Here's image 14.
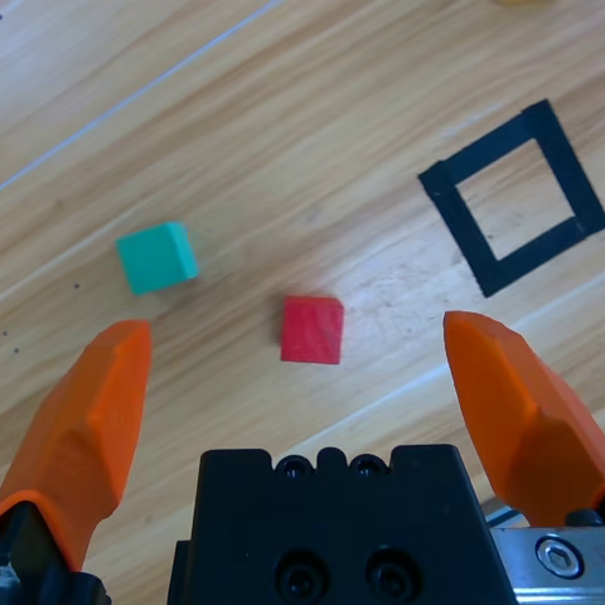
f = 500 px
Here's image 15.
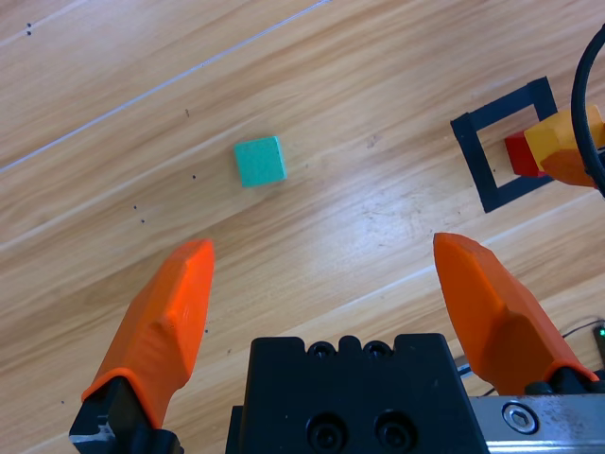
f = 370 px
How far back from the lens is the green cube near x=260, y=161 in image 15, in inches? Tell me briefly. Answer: Looking through the camera, the green cube near x=260, y=161 in image 15 is about 13.1 inches away.
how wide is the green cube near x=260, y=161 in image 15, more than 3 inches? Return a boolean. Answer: false
